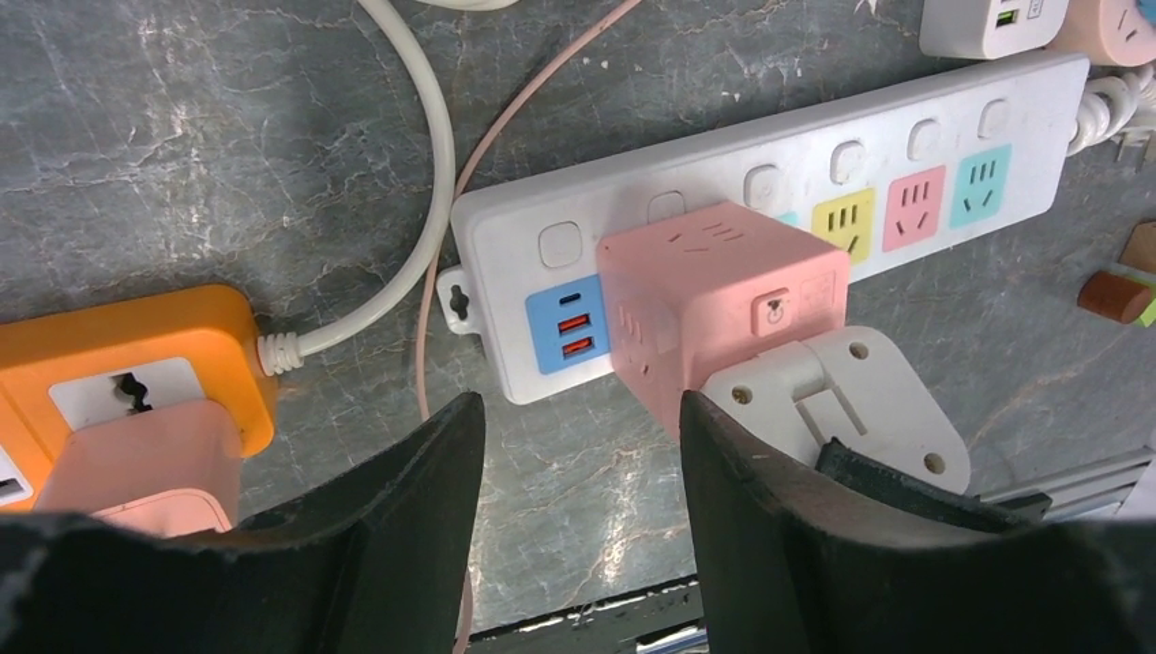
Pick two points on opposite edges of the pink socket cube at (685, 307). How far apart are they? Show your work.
True size ≈ 7.9 cm
Opposite edges: (612, 357), (799, 230)
Apparent size = √((799 - 612)² + (357 - 230)²) = 226 px
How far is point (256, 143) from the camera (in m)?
0.179
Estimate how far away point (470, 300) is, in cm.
21.7
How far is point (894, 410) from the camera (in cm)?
16.7
